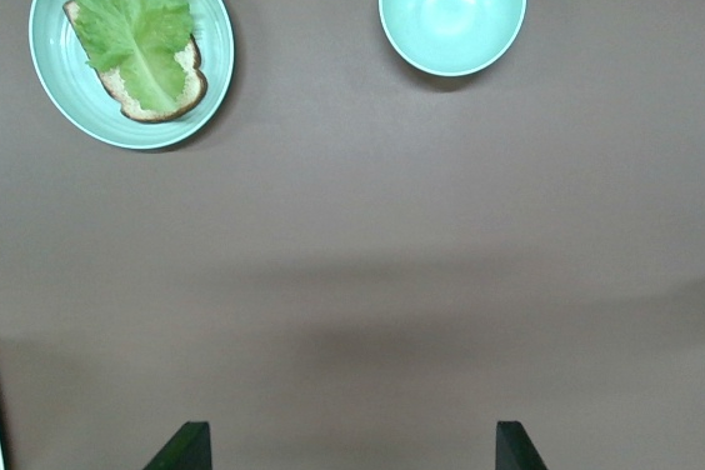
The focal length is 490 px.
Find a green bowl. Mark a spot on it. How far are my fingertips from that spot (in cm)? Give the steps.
Where the fingertips would meet: at (354, 432), depth ≈ 16.4 cm
Green bowl: at (453, 6), depth ≈ 48.2 cm
Forward = object depth - fingertip depth = 48.2 - 16.4 = 31.8 cm
Right of the fingertips ≈ 7.8 cm
Down from the fingertips ≈ -30.5 cm
Total distance = √(forward² + right² + down²) = √(31.8² + 7.8² + (-30.5)²) = 44.7 cm
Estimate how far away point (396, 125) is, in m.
0.51
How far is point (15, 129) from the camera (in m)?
0.51
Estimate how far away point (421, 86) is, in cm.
50.5
